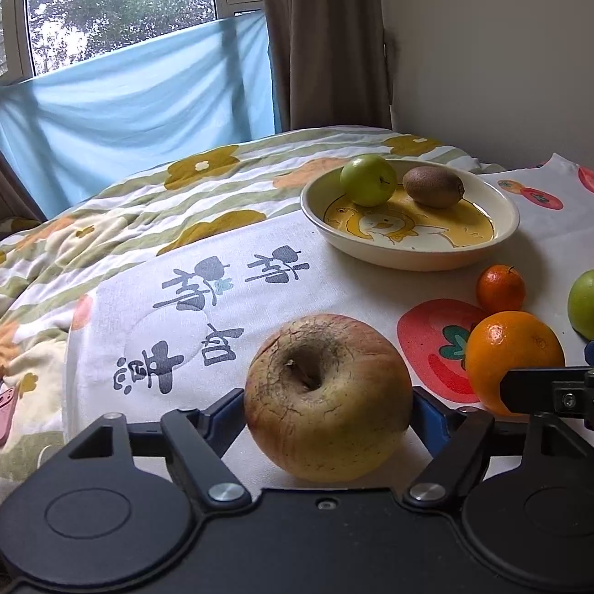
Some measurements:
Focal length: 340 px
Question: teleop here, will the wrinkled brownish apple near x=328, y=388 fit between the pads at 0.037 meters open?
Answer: No.

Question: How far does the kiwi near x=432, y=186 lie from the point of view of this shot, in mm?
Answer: Approximately 307 millimeters.

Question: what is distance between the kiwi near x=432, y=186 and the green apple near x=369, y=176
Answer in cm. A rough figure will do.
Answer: Approximately 6 centimeters.

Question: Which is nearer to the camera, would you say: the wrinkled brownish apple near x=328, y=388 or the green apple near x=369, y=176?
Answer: The wrinkled brownish apple.

